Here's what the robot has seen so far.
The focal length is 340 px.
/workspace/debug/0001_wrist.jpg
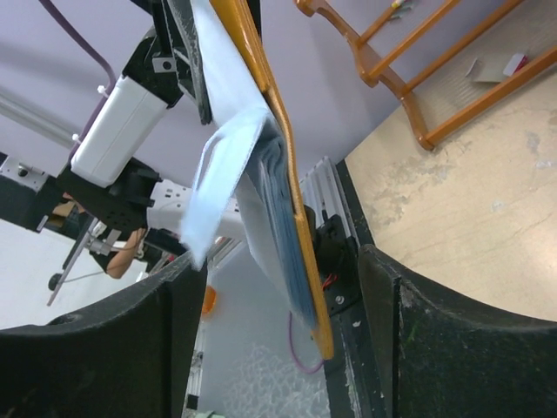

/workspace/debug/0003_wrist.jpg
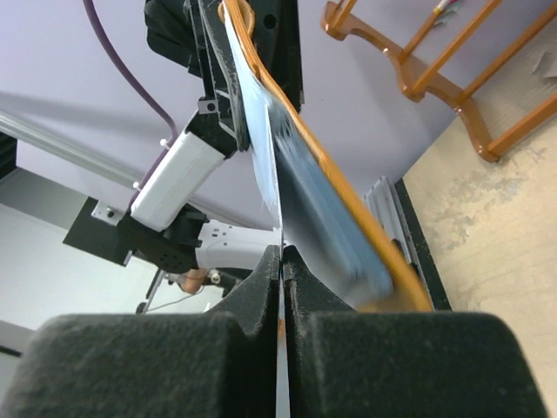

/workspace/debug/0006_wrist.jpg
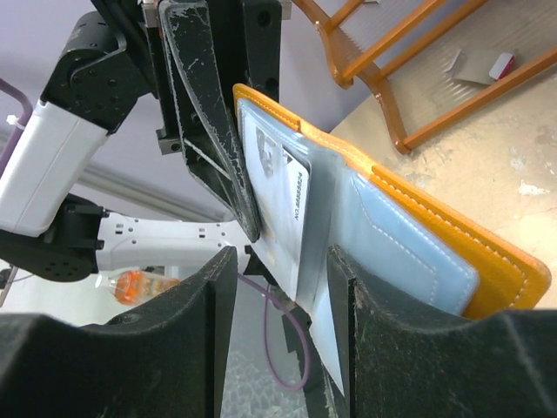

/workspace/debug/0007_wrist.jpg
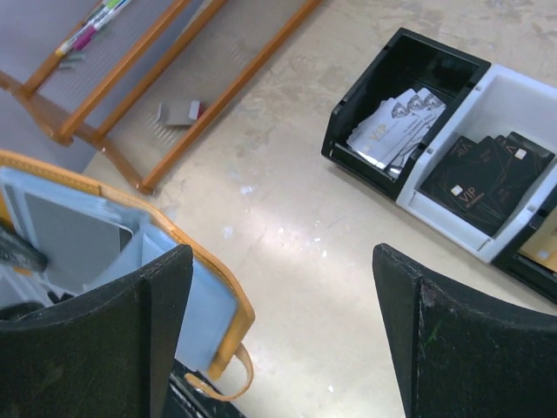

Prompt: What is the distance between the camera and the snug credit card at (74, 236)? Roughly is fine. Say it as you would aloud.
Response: seventeen centimetres

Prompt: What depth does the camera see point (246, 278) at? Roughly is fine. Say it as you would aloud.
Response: forty-eight centimetres

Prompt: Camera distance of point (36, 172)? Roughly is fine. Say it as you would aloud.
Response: sixteen centimetres

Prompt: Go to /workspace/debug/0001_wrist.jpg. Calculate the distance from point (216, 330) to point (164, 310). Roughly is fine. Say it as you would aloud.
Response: eighty-three centimetres

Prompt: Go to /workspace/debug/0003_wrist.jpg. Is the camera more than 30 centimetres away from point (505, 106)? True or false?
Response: true

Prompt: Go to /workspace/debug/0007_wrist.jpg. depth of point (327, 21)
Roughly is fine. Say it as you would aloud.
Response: fifty-six centimetres

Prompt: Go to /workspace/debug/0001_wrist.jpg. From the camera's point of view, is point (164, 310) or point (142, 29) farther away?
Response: point (142, 29)

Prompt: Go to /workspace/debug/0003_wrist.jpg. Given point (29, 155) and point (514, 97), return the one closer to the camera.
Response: point (514, 97)

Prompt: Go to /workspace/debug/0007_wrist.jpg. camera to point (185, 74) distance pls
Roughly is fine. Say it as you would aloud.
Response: sixty-two centimetres

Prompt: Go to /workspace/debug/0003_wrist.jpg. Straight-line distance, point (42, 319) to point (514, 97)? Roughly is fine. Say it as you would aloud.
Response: three hundred six centimetres

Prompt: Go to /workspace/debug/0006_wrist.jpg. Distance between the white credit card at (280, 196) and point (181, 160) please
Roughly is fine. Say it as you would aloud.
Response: sixty-three centimetres

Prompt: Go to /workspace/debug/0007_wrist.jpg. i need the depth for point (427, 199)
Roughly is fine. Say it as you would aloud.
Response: thirty-nine centimetres

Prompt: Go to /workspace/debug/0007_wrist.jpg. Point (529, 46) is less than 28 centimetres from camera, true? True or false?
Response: false

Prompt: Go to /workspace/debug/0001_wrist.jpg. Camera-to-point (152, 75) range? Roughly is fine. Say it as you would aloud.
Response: thirty-three centimetres

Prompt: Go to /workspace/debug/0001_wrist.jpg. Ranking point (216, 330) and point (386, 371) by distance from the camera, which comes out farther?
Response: point (216, 330)

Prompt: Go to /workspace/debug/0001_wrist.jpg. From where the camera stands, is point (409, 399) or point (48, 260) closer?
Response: point (409, 399)

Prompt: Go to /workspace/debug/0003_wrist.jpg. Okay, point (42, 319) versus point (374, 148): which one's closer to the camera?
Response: point (374, 148)

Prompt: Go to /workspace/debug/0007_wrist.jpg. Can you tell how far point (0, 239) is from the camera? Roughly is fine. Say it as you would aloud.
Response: eighteen centimetres

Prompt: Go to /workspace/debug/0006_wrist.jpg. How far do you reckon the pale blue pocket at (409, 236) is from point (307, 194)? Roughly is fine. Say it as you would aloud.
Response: five centimetres

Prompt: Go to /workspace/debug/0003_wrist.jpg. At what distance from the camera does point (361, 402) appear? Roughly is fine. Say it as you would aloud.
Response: three centimetres

